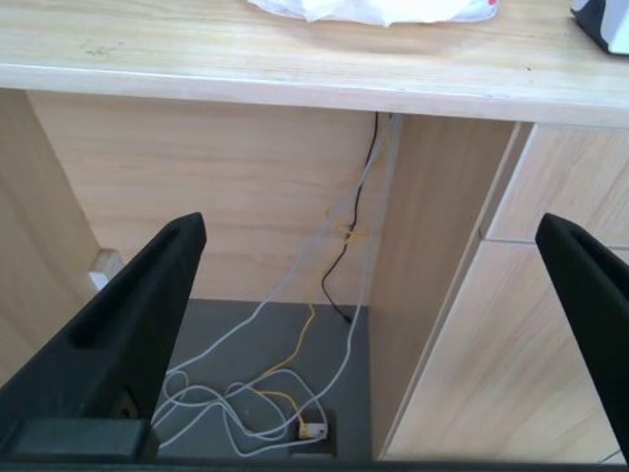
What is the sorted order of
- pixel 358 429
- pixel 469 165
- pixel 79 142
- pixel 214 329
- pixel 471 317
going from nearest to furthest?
pixel 469 165
pixel 471 317
pixel 79 142
pixel 358 429
pixel 214 329

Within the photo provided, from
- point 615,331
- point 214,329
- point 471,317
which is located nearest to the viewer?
point 615,331

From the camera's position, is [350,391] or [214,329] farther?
[214,329]

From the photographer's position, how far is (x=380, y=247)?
3.608ft

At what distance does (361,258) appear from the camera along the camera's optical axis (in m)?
1.170

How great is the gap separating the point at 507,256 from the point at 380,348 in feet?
2.043

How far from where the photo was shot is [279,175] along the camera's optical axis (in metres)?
0.996

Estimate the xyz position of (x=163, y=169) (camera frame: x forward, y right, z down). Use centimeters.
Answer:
(101.7, -34.8, -15.2)

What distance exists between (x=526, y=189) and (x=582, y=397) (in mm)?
488

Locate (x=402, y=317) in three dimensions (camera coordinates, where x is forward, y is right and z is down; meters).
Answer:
(0.780, 0.163, 0.152)

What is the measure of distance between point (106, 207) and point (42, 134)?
22.4 centimetres

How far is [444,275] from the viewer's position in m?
0.541

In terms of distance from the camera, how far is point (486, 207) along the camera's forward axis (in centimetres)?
42.7

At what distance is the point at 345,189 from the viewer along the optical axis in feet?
3.315

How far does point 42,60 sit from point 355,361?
1.040 metres

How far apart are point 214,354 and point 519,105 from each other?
3.592 feet

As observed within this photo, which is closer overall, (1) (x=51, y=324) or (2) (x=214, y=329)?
(1) (x=51, y=324)

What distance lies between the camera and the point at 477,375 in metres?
0.636

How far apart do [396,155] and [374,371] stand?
564mm

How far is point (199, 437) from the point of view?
1097mm

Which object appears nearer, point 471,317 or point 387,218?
point 471,317

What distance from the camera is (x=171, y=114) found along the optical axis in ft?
2.996

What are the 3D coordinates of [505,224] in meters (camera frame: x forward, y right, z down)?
(0.436, 0.199, -0.011)
